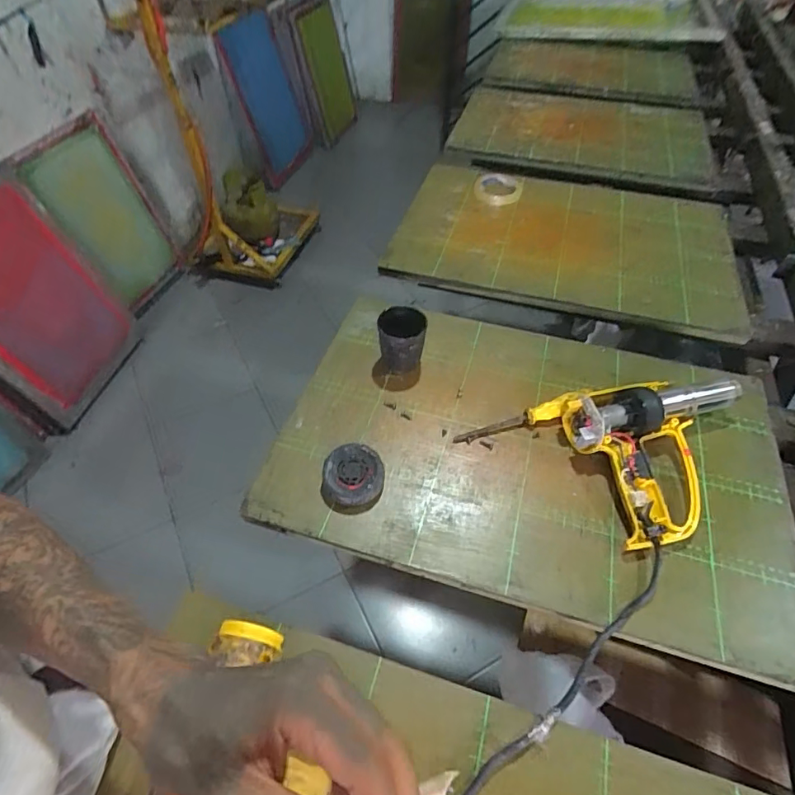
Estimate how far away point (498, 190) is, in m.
0.97
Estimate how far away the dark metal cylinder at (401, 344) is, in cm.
66.7
